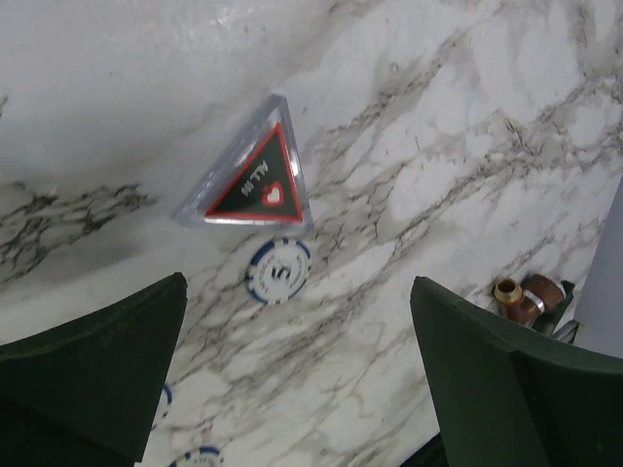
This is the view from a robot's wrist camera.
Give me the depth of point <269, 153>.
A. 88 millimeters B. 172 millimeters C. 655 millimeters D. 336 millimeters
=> B. 172 millimeters
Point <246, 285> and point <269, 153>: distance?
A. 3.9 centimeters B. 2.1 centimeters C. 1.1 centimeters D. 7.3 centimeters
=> D. 7.3 centimeters
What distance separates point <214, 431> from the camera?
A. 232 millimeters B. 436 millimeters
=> A. 232 millimeters
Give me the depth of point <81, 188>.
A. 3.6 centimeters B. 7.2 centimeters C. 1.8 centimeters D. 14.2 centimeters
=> D. 14.2 centimeters
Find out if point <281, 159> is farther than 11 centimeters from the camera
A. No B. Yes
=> B. Yes
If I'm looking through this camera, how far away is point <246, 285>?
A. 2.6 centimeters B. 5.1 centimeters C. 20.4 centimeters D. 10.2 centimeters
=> C. 20.4 centimeters
